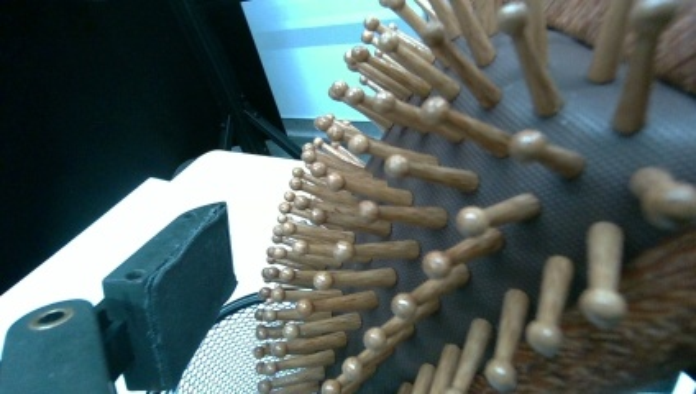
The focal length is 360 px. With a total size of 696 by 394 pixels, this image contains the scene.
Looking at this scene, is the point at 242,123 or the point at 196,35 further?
the point at 242,123

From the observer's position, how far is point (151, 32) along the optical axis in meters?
1.22

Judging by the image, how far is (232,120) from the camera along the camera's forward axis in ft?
4.64

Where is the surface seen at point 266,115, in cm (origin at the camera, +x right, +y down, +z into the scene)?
(-33.7, -33.7, 149.1)

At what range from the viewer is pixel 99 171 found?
1.18m

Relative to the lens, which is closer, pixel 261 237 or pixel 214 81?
pixel 261 237

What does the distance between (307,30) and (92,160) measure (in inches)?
34.54

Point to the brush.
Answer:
(493, 206)

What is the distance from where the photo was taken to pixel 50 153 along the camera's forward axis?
105.2 cm

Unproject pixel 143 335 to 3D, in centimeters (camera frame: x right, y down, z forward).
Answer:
(-3.9, 2.6, 6.7)

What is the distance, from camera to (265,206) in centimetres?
37.2

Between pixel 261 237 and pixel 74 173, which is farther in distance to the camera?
pixel 74 173

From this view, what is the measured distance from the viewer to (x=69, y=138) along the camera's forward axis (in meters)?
1.09

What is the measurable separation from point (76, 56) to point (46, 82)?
0.387 ft

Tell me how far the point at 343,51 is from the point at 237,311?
1337 millimetres

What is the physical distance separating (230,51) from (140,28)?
0.963 ft

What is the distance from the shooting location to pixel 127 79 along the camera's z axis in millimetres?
1199

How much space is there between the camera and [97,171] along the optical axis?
1.18m
